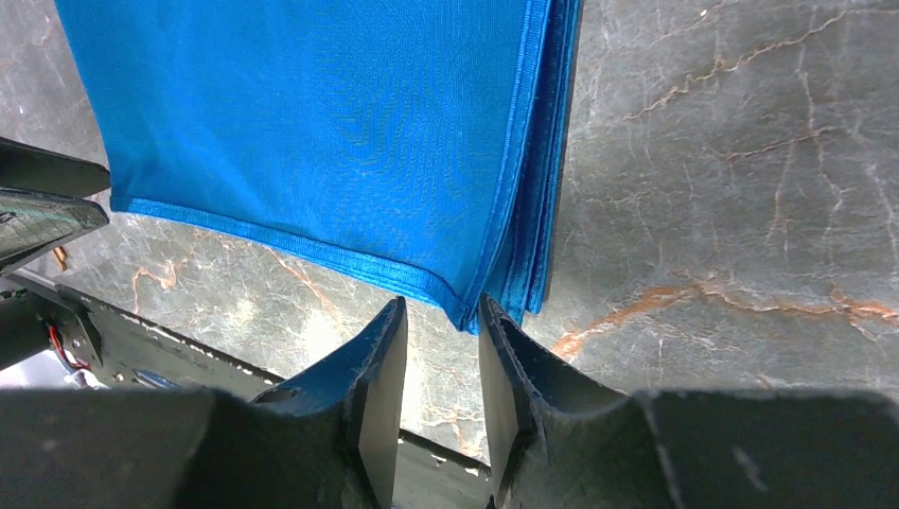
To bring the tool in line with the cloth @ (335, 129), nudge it left.
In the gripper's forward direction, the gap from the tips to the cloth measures 0.07 metres.
